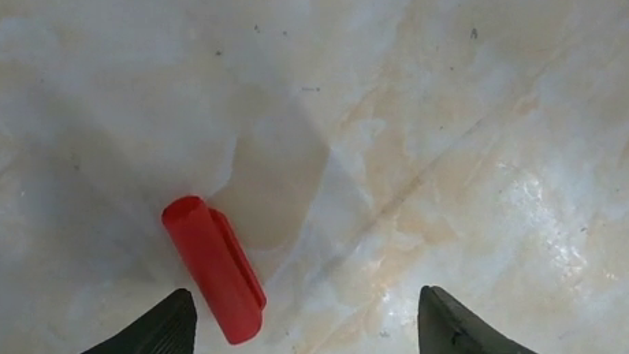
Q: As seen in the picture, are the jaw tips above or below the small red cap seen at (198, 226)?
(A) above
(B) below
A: B
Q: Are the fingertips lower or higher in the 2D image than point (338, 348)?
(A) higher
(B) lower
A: A
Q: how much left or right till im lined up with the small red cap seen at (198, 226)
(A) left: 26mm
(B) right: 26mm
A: A
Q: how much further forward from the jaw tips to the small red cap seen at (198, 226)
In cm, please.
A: 1.1cm
